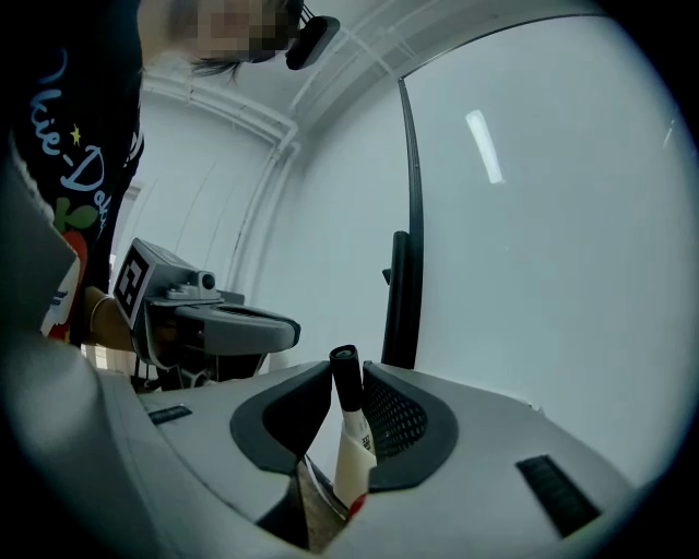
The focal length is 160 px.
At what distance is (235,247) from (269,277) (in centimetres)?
41.3

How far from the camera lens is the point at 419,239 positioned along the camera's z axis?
0.195 m

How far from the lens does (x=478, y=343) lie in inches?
4.86

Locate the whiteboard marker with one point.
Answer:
[350, 440]

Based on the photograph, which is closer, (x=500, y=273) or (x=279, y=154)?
(x=500, y=273)

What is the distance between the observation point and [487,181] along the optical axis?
0.137 meters

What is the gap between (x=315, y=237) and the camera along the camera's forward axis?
3.536 feet

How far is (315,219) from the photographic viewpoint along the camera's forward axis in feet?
3.778

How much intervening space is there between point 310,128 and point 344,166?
143.1 cm

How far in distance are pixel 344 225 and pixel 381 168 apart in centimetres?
35.5

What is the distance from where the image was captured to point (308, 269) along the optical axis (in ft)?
3.413

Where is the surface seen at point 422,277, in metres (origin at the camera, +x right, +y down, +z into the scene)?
(0.085, 0.000, 0.185)

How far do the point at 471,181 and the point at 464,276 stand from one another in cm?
11.5

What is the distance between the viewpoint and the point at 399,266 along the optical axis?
0.656ft

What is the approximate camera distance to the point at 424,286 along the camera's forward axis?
180 millimetres

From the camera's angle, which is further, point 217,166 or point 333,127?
point 333,127

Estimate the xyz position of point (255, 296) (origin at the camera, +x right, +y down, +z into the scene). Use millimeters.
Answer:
(-861, 169, 1360)
